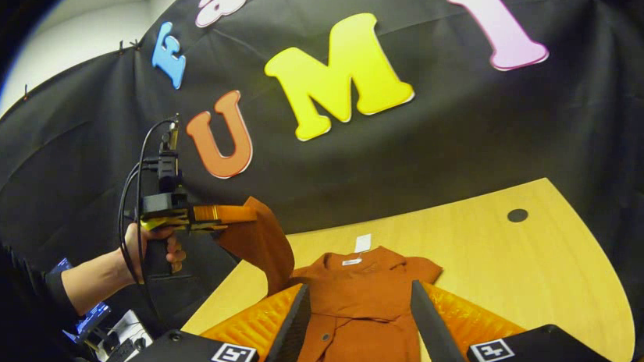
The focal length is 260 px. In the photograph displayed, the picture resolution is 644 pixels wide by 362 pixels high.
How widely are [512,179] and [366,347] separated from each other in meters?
0.635

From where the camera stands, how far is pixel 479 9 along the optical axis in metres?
0.397

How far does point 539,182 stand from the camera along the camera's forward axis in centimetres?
53.7

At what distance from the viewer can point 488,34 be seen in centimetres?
42.1

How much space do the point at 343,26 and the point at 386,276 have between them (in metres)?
0.740

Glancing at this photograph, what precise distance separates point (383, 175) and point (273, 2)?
0.731m

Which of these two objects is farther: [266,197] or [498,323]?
[266,197]

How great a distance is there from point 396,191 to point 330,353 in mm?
542

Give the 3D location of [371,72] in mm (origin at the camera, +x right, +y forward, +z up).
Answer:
(119, 590, 321)

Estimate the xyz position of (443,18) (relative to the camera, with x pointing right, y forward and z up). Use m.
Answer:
(0.288, 0.452, 0.477)

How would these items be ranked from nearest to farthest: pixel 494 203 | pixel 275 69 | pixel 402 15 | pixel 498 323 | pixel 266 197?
pixel 498 323
pixel 402 15
pixel 494 203
pixel 275 69
pixel 266 197

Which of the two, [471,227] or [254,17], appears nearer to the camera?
[471,227]

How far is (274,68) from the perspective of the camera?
0.688 metres

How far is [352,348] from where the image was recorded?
36.5 centimetres

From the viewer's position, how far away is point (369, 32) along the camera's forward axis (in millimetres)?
544

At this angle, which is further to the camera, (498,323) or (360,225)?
(360,225)

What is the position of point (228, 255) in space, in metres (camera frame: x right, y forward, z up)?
(-0.453, 1.083, -0.392)

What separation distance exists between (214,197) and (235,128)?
38.2 cm

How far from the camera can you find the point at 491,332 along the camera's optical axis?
0.071 meters

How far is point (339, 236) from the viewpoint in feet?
2.745

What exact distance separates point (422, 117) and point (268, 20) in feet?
1.926

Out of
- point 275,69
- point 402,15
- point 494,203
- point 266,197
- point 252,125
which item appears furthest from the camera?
point 266,197

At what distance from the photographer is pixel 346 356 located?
0.347 metres
